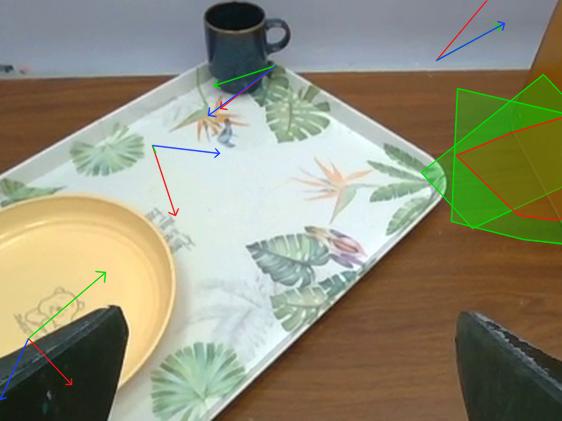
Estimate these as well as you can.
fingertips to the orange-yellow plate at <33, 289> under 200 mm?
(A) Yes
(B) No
(B)
